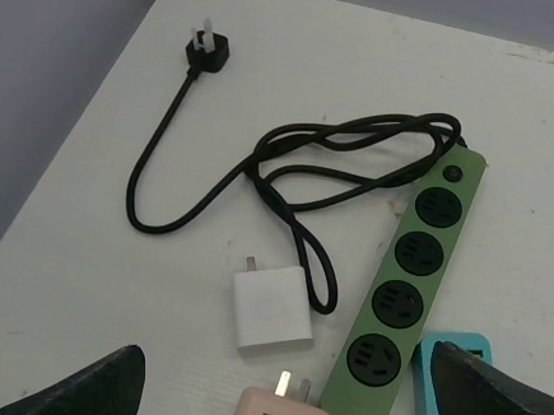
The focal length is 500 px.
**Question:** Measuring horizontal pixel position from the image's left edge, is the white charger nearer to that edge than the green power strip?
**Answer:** Yes

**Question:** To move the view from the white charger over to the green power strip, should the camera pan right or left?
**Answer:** Right

